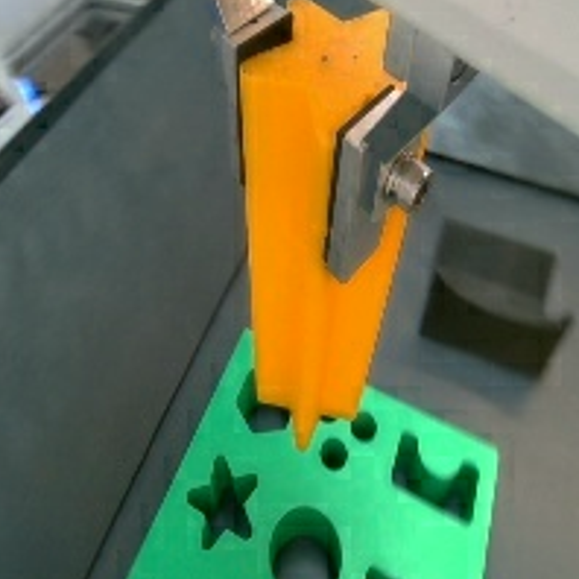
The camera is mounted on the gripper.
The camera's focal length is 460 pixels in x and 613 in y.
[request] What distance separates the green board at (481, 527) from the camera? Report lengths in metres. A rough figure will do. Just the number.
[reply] 0.34
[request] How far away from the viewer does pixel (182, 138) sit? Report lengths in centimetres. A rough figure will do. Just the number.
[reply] 50
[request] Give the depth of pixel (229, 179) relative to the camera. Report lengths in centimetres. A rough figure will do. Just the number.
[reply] 54
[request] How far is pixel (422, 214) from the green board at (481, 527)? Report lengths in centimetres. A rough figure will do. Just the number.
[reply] 31
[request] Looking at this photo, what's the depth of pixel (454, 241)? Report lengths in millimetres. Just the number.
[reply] 520
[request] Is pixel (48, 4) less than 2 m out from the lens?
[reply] yes
